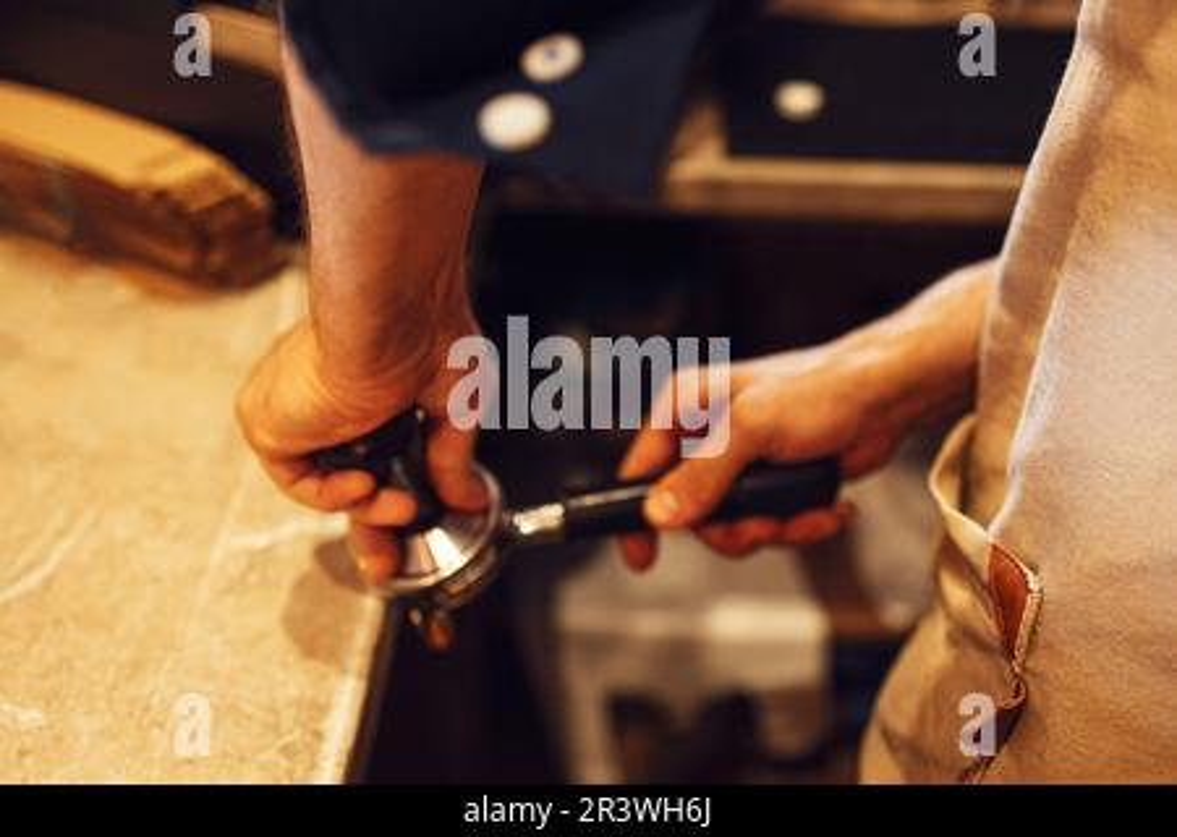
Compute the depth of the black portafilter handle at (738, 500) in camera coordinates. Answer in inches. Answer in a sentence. From where the picture was taken, the black portafilter handle at (738, 500) is about 31.0 inches away.
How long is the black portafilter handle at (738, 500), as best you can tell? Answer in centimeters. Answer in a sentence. Measured along its longest side, the black portafilter handle at (738, 500) is about 12.5 centimeters.
